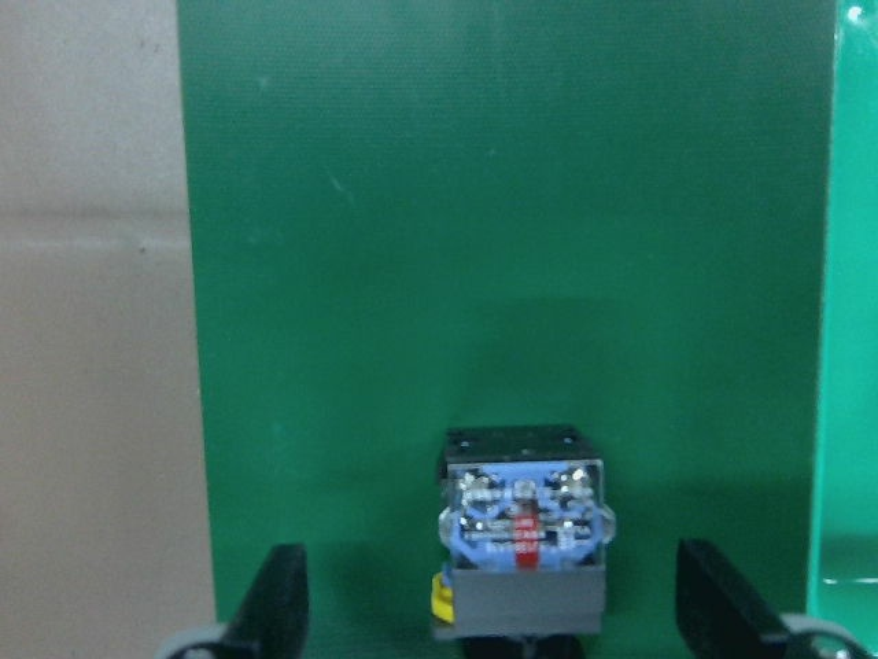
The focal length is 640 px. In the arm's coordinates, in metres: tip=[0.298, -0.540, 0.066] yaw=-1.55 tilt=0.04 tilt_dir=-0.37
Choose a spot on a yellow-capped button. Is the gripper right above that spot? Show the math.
Yellow-capped button: at (442, 599)
Going straight down, the gripper lands at: (488, 559)
Error right in the picture ≈ -0.012 m
Error up in the picture ≈ -0.004 m
Picture right, in the arm's axes = (cos(yaw), sin(yaw)) = (cos(-1.55), sin(-1.55)) = (0.021, -1.000)
Picture up, in the arm's axes = (-sin(yaw), cos(yaw)) = (1.000, 0.021)
Move = error right × picture right + error up × picture up = -0.012 × (0.021, -1.000) + (-0.004) × (1.000, 0.021) = (-0.004, 0.012) m
New position = tip + move = (0.298, -0.540) + (-0.004, 0.012) = (0.294, -0.528) m
Length of the move = √((-0.004)² + 0.012²) = 0.013 m
Lined up (within 0.02 m)? 0.013 < 0.02, so yes
